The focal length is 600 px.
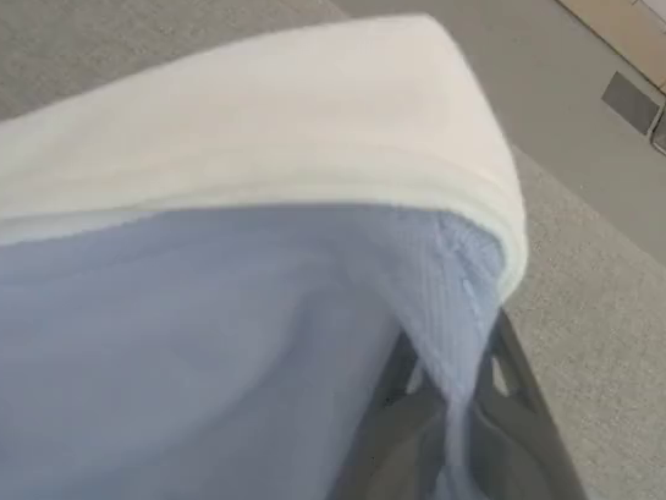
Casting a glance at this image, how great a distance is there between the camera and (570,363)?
203mm

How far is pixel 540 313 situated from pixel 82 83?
16.4cm

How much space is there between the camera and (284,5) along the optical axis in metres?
0.23

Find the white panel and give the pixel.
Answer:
(201, 139)

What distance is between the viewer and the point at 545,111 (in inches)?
25.67

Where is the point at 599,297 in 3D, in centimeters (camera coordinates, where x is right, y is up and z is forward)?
(10.2, -1.8, 21.7)

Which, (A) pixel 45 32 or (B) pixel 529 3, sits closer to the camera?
(A) pixel 45 32

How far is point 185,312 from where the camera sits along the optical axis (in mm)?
155

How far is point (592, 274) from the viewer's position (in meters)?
0.22

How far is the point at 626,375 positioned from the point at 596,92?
0.56m

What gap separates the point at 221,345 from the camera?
153 mm

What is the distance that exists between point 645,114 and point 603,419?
0.60 meters

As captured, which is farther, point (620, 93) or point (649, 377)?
point (620, 93)

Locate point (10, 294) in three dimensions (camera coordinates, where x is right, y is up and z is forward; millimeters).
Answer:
(-77, -11, 159)

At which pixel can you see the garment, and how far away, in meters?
(17,406), 0.156 meters

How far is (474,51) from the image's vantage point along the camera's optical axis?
2.144 feet

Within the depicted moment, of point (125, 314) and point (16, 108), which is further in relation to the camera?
point (16, 108)

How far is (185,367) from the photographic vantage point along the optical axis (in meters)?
0.15

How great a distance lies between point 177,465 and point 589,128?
2.078ft
